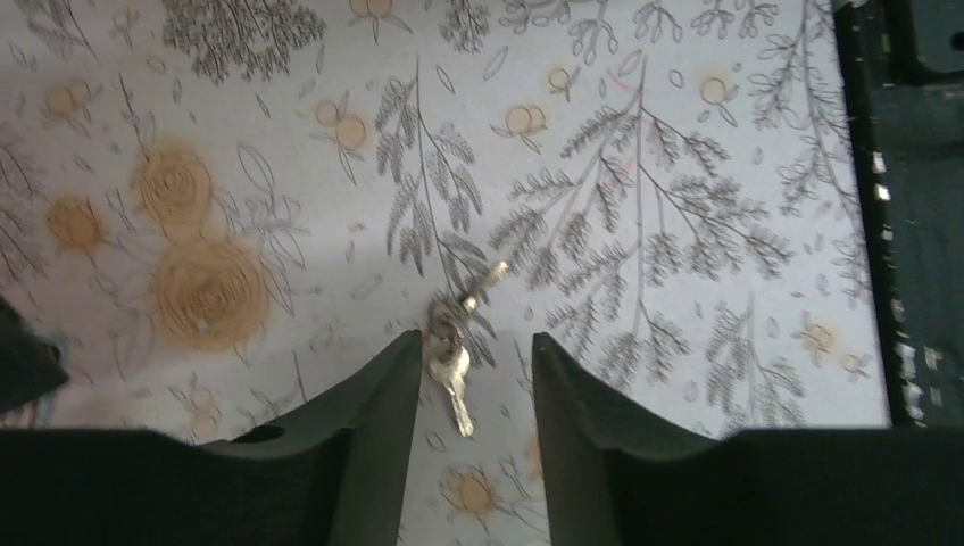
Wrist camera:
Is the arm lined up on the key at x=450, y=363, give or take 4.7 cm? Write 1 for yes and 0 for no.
1
